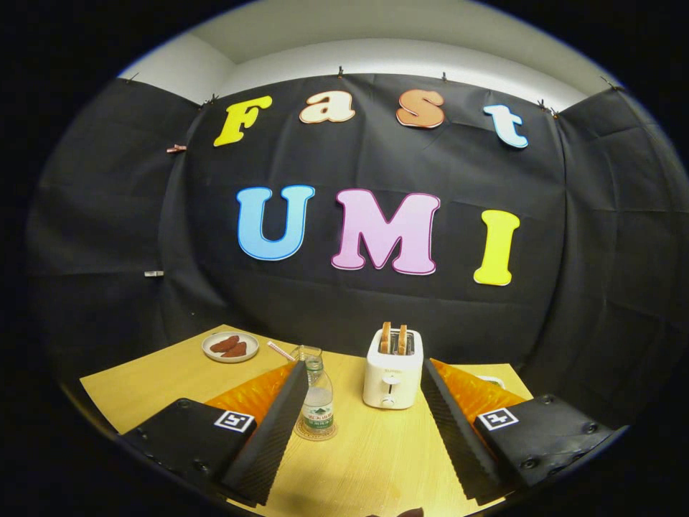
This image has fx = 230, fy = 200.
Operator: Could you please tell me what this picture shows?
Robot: The picture shows a two-fingered gripper over a wooden table with a white toaster, a bottle and a plate on it, in front of a black curtain with colourful letters.
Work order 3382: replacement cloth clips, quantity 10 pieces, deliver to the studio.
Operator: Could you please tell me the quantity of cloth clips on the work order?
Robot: 10 pieces
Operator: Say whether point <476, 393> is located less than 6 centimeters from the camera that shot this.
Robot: no
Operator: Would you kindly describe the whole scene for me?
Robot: A fisheye view looks over a light wooden table holding a plate of brown items, a clear bottle on a coaster, a glass and a white toaster with two slices of bread. Two gripper fingers with orange parts and square black-and-white markers reach in from the lower left and right. Behind the table hangs a black cloth with colourful letters reading "Fast UMI".
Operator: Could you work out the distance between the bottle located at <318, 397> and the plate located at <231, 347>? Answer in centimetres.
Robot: 52.2 centimeters
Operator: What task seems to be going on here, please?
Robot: The gripper seems to be getting ready to handle items on a breakfast-style table.
